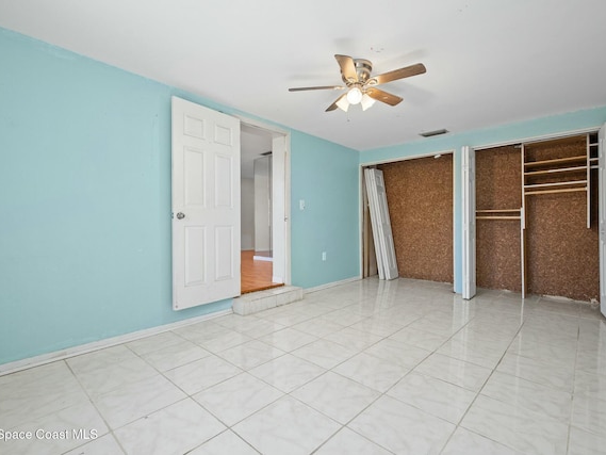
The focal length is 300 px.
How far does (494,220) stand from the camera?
16.1 ft

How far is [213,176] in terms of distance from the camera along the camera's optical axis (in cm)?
322

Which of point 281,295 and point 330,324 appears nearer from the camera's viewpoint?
point 330,324

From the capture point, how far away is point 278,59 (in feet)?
8.24

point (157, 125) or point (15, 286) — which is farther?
point (157, 125)

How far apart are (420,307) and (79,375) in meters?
3.52

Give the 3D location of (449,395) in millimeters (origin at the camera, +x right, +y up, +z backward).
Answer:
(895, -1029, -1867)

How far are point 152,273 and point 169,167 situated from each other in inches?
41.2

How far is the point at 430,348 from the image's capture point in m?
2.56

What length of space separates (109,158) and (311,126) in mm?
2627

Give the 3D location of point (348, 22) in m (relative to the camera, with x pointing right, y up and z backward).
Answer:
(0.31, 1.40, -2.07)

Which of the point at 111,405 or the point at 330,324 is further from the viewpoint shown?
the point at 330,324

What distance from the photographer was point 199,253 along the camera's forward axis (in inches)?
122

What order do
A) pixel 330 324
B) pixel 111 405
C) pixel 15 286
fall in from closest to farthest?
pixel 111 405
pixel 15 286
pixel 330 324

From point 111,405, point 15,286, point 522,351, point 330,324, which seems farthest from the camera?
point 330,324

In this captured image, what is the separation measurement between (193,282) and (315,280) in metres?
2.18

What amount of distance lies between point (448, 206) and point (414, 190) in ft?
2.17

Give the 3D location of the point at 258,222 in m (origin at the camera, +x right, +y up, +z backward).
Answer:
(-1.27, 0.15, -8.39)

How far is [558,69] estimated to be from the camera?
274 cm

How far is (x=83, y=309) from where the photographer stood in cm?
241

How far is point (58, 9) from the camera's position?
1883 mm

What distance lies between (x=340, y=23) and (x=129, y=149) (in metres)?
2.05

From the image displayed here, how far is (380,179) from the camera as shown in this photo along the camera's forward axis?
233 inches
